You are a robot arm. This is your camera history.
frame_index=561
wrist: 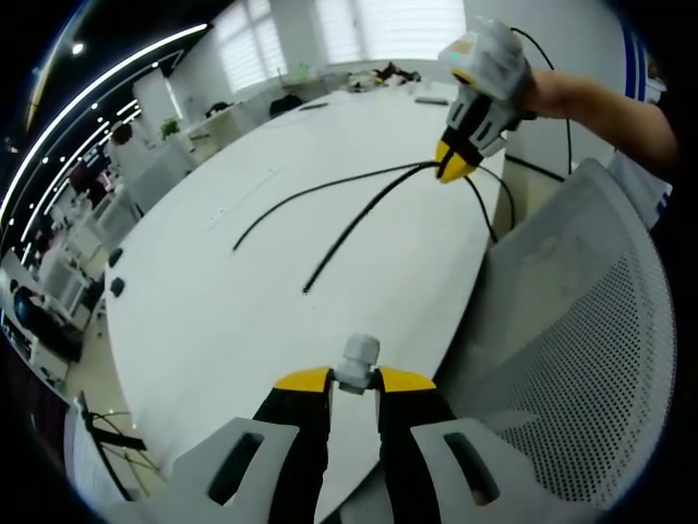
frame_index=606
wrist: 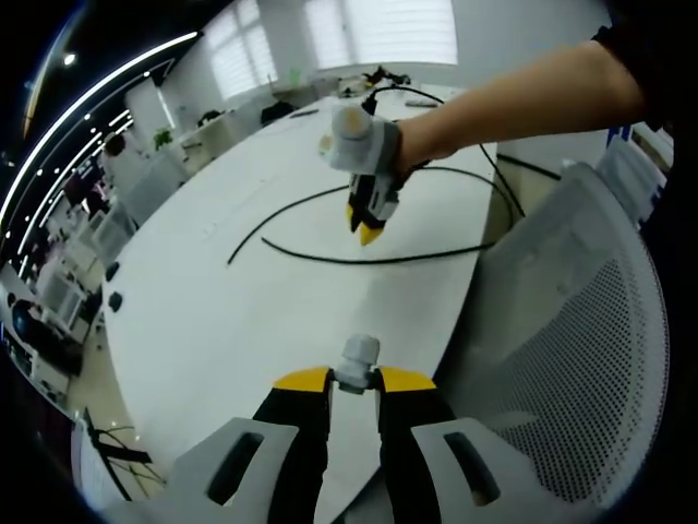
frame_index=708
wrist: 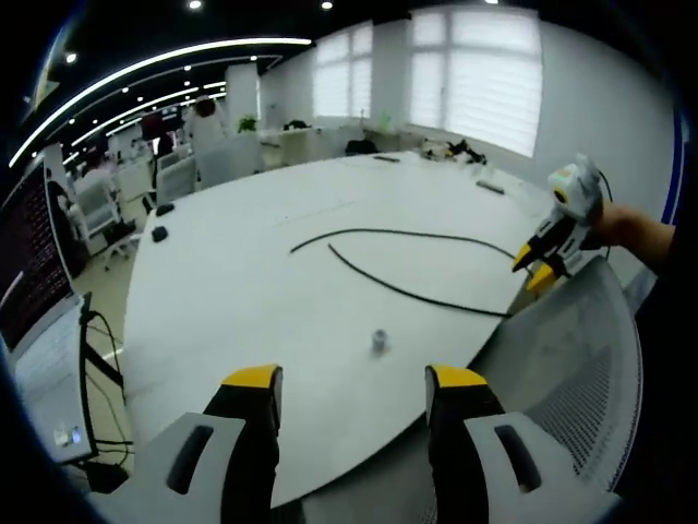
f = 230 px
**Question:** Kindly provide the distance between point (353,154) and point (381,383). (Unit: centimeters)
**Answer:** 156.4 cm

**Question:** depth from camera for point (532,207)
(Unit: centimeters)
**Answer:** Point (532,207) sits about 90.9 cm away.

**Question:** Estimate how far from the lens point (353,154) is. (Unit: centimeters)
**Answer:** It's about 153.0 cm away.

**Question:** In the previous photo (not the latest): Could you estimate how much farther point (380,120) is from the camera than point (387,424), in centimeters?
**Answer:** Roughly 14.9 cm.

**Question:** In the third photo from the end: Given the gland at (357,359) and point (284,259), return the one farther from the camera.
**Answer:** I'd go with point (284,259).

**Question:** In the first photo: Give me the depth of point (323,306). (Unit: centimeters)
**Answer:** The depth is 32.5 cm.

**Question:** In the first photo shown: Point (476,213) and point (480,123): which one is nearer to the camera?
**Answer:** Point (480,123) is closer to the camera.

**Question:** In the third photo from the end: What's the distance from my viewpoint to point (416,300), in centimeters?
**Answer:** I'd estimate 30.8 cm.

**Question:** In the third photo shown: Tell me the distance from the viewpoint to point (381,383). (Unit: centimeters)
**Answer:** That's 28.6 cm.

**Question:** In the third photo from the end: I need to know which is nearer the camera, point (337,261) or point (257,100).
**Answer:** Looks like point (337,261).

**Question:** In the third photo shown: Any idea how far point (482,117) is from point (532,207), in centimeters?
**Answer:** That's roughly 144.7 cm.

